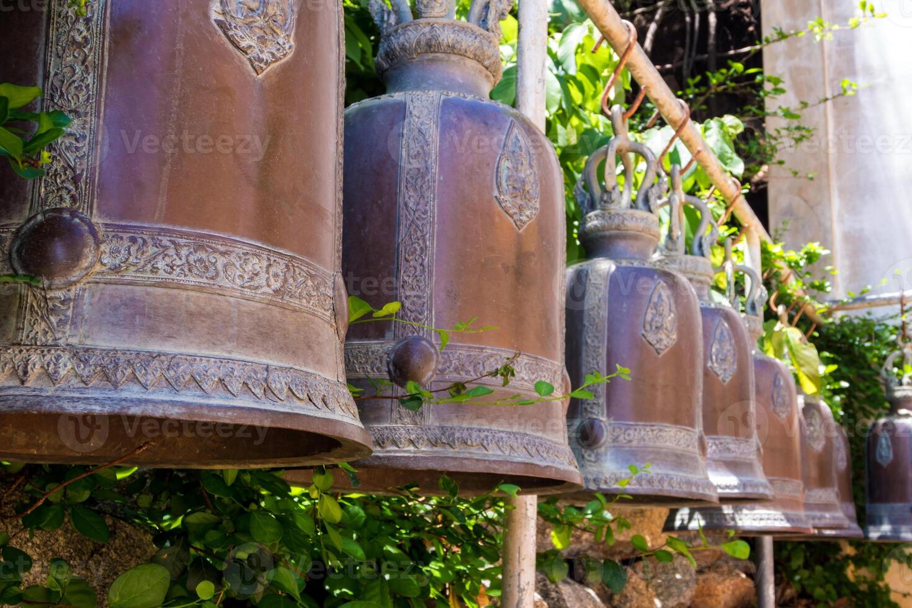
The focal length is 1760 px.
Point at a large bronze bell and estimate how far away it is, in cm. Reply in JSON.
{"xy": [634, 339], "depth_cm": 299.2}
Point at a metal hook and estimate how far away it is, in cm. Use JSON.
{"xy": [617, 66], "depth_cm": 330.1}
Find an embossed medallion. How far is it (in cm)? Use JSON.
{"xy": [517, 178], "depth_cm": 244.8}
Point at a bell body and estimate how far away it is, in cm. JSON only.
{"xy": [452, 270], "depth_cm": 236.5}
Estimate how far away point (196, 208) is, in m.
1.93
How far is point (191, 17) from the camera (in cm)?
198.1
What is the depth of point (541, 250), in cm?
247.2
